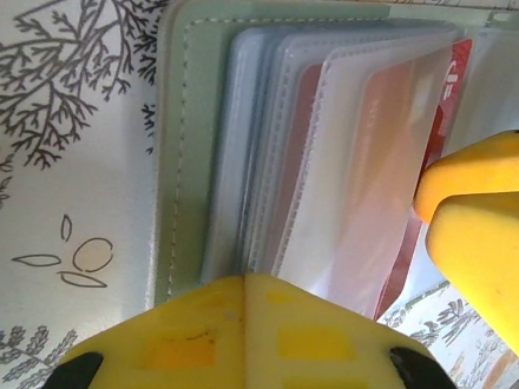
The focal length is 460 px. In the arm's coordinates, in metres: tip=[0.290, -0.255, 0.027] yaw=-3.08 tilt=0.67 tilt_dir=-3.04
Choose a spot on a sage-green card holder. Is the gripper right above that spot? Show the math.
Sage-green card holder: at (514, 44)
Where the gripper would land: (212, 267)
Offset right in the picture ≈ 0.108 m
Offset up in the picture ≈ 0.034 m
Picture right, in the arm's axes = (cos(yaw), sin(yaw)) = (cos(-3.08), sin(-3.08)) = (-0.998, -0.062)
Picture up, in the arm's axes = (-sin(yaw), cos(yaw)) = (0.062, -0.998)
Move = offset right * picture right + offset up * picture up = 0.108 * (-0.998, -0.062) + 0.034 * (0.062, -0.998) = (-0.106, -0.041) m
Target = tip + move = (0.290, -0.255) + (-0.106, -0.041) = (0.184, -0.296) m
Distance to move = sqrt((-0.106)^2 + (-0.041)^2) = 0.114 m
Lined up (within 0.02 m)? 0.114 >= 0.02, so no
